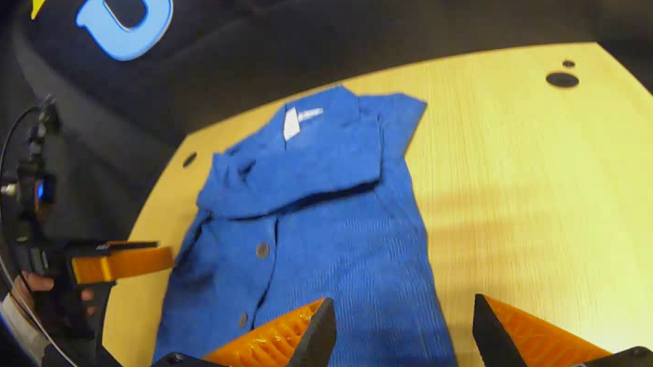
the table @ (599, 218) observed depth ... 19.6 cm
range to the garment @ (322, 245) ... 34.0 cm
the spot at pixel (432, 330) distance from lens ... 21.6 cm
depth reading for the spot at pixel (165, 212) ... 66.8 cm
the spot at pixel (514, 41)-the spot at pixel (370, 236) closer to camera ... the spot at pixel (370, 236)
the spot at pixel (595, 29) to the table @ (599, 218) dist ... 50.0 cm
